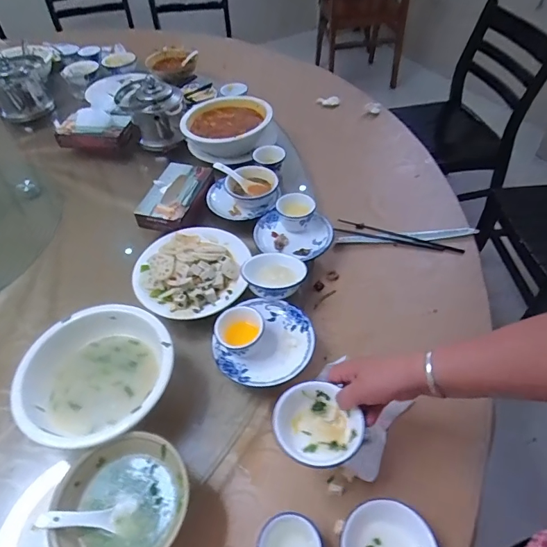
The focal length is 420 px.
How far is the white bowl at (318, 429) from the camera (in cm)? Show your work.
Edges: (272, 424), (365, 424)
Actual size ~ 11.9 cm
Size in pixels = 365 - 272 = 93 px
Depth = focal length * actual size / size in pixels = 420 * 11.9 / 93 = 53.7 cm
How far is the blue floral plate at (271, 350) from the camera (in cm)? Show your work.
Edges: (211, 342), (316, 341)
Actual size ~ 17.1 cm
Size in pixels = sqrt((316 - 211)**2 + (342 - 341)**2) = 105 px
Depth = focal length * actual size / size in pixels = 420 * 17.1 / 105 = 68.4 cm
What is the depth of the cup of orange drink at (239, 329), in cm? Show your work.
Edges: (213, 329), (263, 329)
Actual size ~ 8.0 cm
Size in pixels = 263 - 213 = 50 px
Depth = focal length * actual size / size in pixels = 420 * 8.0 / 50 = 67.2 cm
